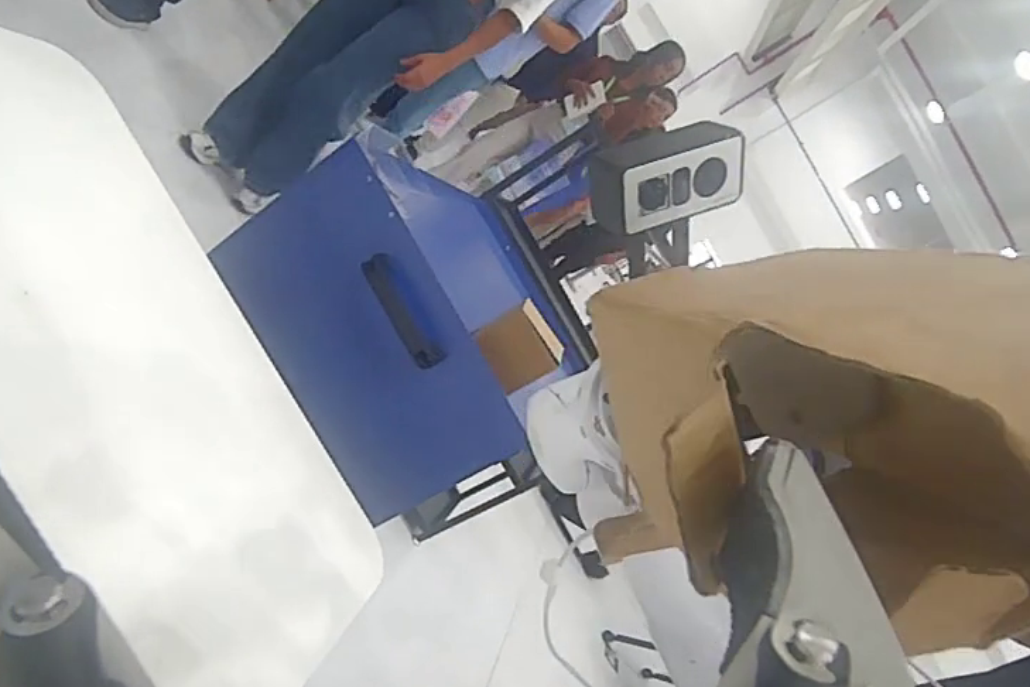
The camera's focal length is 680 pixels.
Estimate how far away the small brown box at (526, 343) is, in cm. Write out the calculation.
Physical span ≈ 8.4 cm
Edges: (489, 366), (550, 329)
Apparent span = √((550 - 489)² + (366 - 329)²) = 71 px
Distance = focal length × physical span / apparent span = 680 × 8.4 / 71 = 80.5 cm
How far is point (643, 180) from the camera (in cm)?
30.6
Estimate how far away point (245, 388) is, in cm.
62.0
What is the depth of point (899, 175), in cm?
596.3
